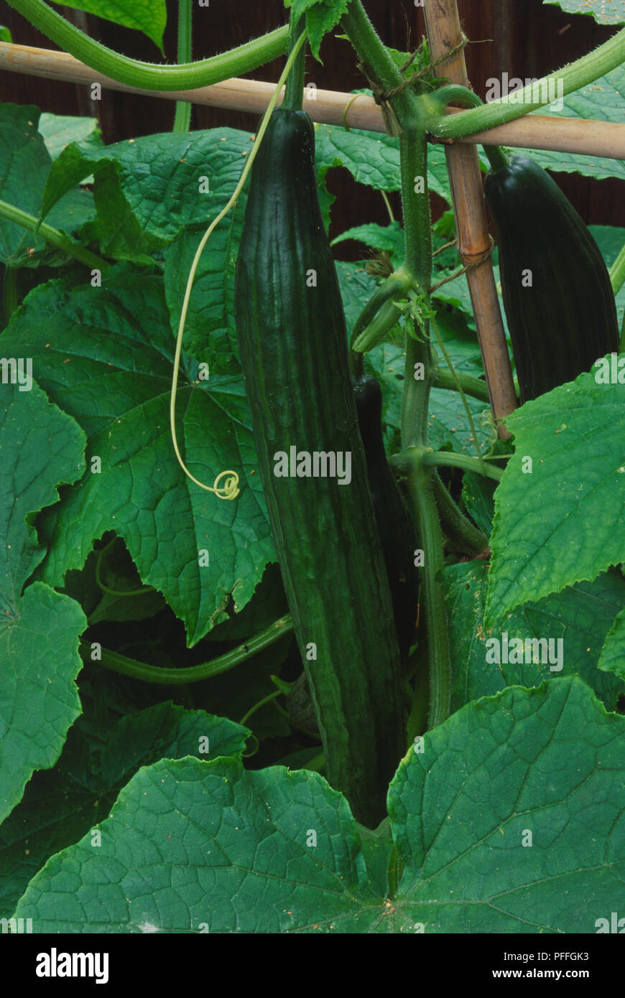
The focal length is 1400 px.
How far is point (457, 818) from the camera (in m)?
0.591
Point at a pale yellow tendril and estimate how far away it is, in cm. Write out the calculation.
Position in the image: (230, 478)
Edges: (186, 474), (302, 35)
Size in the image = sqrt((302 - 186)^2 + (474 - 35)^2) = 454 px
True size ≈ 23.0 cm
Depth = focal length * true size / size in the image = 1400 * 23.0 / 454 = 70.9 cm
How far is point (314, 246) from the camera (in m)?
0.620
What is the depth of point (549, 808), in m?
0.586
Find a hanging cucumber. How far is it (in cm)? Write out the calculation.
Position in the image: (325, 487)
Edges: (274, 113), (369, 821)
Size in the image = sqrt((369 - 274)^2 + (821 - 113)^2) = 714 px
True size ≈ 32.9 cm
Depth = focal length * true size / size in the image = 1400 * 32.9 / 714 = 64.5 cm
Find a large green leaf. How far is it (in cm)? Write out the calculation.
Position in the image: (153, 184)
Edges: (43, 207), (243, 166)
Size in the image = sqrt((243 - 43)^2 + (207 - 166)^2) = 204 px
True size ≈ 10.5 cm
Depth = focal length * true size / size in the image = 1400 * 10.5 / 204 = 72.1 cm
